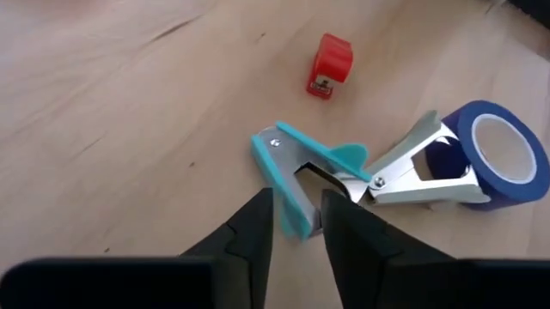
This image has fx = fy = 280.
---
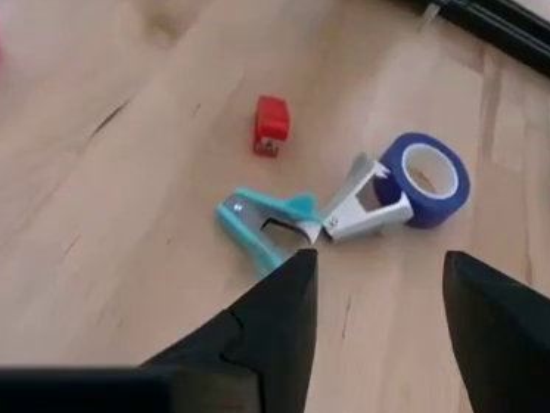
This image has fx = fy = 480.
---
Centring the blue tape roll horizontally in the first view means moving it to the left.
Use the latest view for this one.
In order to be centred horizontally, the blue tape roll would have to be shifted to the left.
